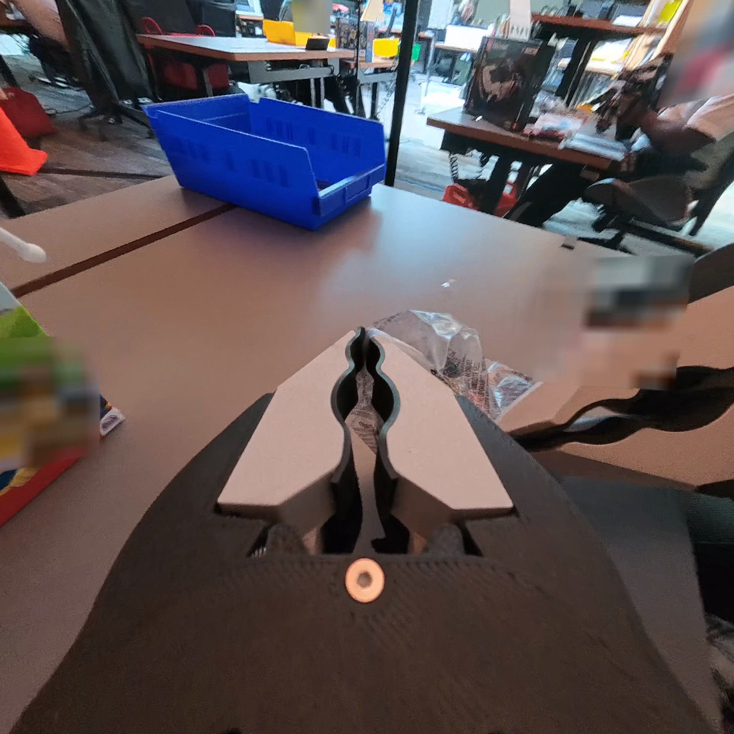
Ranking the point at (590, 138) and the point at (201, 58) by distance from the camera, which comes out farther? Format: JSON

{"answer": "point at (201, 58)"}

What's the as-the-crow-flies distance from the point at (515, 112) to the point at (590, 138)? Measure in feet. Format: JSON

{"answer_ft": 1.1}

Could you estimate how far the point at (431, 25) is from the camera? Measure in feet. Format: JSON

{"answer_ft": 13.4}

Quick sanity check: the point at (515, 112) more than 2 ft out from the camera? Format: JSON

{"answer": true}

How far is the point at (149, 155) from where the picture was taken? Measure in feet. Format: JSON

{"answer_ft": 8.6}

